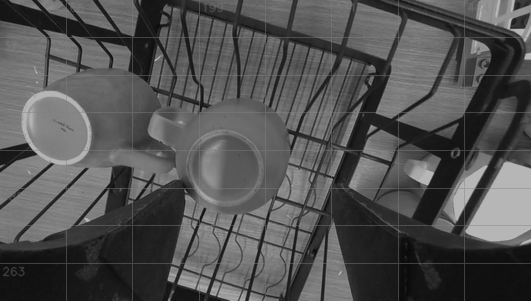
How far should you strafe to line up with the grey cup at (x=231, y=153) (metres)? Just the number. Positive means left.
0.012

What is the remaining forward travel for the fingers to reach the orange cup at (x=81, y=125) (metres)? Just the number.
0.017

